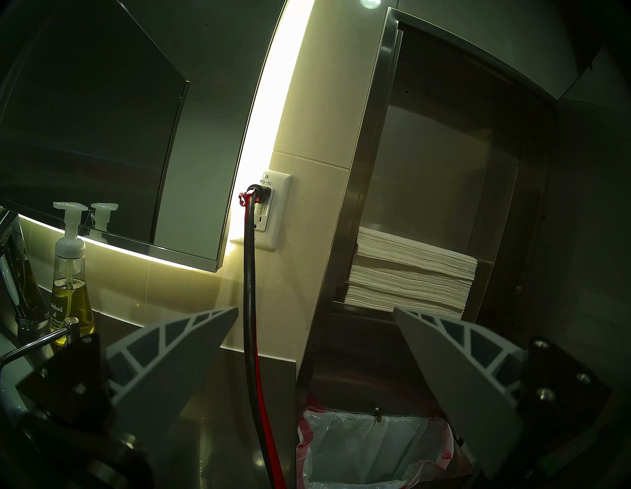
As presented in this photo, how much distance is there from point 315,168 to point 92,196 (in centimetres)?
33.8

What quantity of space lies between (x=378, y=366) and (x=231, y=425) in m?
0.28

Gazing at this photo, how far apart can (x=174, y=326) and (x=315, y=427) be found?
1.817 feet

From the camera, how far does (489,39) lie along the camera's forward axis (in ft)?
1.17

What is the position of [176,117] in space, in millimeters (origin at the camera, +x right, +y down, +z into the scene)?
(-184, -171, 290)

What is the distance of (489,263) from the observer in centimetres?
41.0

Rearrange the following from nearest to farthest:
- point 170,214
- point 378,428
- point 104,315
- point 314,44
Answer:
point 170,214 → point 314,44 → point 104,315 → point 378,428

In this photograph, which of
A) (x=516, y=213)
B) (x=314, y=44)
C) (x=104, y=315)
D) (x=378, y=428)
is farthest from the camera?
(x=378, y=428)

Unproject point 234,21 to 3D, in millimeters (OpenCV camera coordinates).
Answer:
(-113, -314, 277)

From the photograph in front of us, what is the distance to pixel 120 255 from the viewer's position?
35.9 centimetres

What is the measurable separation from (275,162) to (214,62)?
0.16 meters

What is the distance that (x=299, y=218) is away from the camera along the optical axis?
37.5 cm

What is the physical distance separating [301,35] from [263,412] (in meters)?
0.49

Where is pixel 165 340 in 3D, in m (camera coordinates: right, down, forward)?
(-0.048, 0.031, 0.071)

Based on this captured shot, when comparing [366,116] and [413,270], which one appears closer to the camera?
[366,116]

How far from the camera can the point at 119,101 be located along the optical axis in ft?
0.91

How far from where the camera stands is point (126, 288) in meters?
0.37

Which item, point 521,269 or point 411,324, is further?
point 521,269

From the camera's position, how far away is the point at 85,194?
0.29 m

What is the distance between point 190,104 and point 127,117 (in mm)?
95

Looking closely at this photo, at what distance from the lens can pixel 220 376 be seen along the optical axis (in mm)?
365

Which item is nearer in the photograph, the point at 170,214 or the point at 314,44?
the point at 170,214

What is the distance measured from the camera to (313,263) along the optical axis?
38.7 cm
